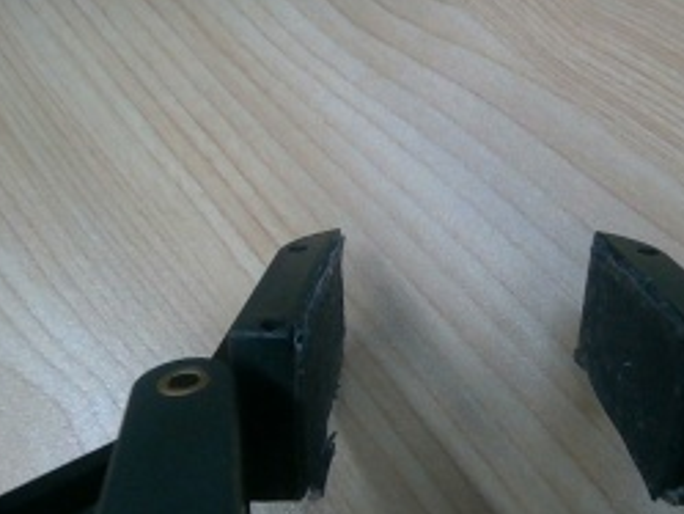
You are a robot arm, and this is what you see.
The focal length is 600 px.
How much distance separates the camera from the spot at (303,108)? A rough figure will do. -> Around 14 cm.
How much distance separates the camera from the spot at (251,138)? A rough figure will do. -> Around 14 cm.
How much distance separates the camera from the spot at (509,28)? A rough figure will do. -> Around 14 cm.
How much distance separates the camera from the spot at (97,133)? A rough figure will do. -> Around 14 cm.
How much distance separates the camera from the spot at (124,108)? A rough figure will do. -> Around 15 cm.
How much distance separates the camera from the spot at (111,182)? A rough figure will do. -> Around 14 cm.
